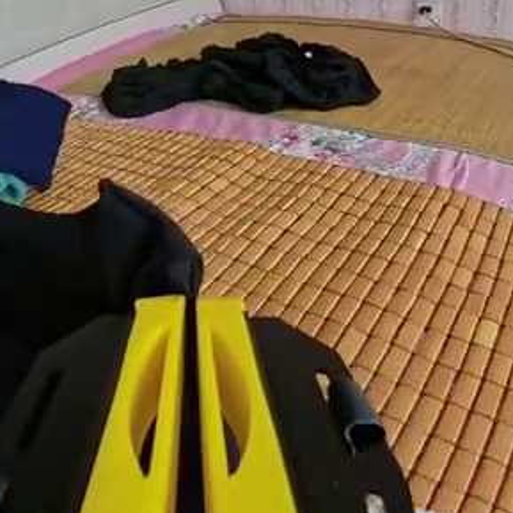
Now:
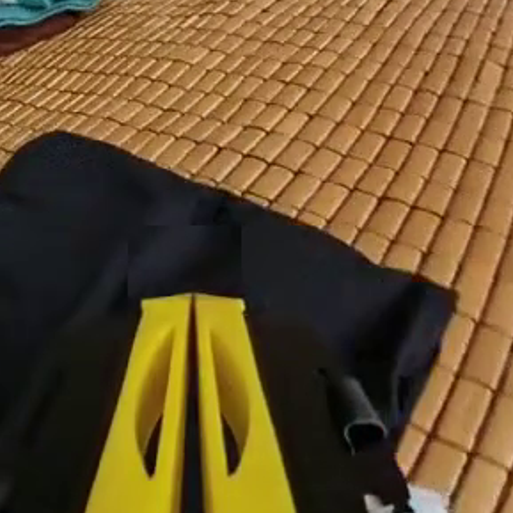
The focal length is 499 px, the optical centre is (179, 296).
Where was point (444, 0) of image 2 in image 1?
[341, 231]
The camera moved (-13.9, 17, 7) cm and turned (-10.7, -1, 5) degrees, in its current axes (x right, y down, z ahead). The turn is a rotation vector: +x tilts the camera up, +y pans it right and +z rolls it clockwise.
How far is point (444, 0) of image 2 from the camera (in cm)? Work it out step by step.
Match in image 1: (341, 231)
Lens distortion: too large to triangulate
Estimated depth: about 54.8 cm
